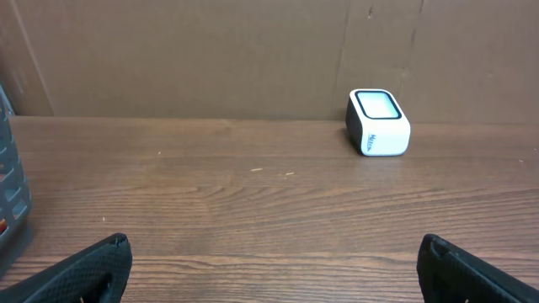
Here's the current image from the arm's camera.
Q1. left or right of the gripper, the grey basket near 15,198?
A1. Left.

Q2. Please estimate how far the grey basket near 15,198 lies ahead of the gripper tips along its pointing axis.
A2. About 0.145 meters.

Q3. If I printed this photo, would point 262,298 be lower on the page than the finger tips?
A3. Yes.

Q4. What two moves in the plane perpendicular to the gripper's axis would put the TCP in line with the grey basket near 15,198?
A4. Left by 0.247 meters, down by 0.083 meters.

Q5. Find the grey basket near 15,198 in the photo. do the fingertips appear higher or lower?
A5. Lower.

